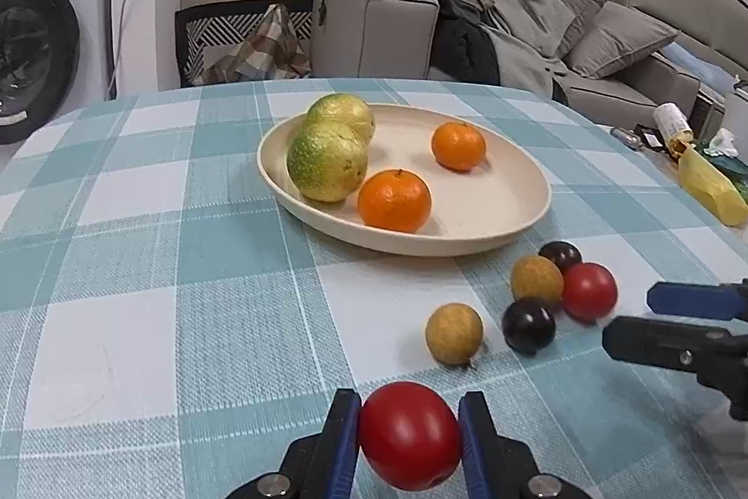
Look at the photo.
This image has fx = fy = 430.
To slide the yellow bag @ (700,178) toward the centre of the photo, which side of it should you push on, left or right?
Right.

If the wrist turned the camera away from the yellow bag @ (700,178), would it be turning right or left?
Left.

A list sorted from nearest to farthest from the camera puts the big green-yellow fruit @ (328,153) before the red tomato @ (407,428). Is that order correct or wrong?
Wrong.

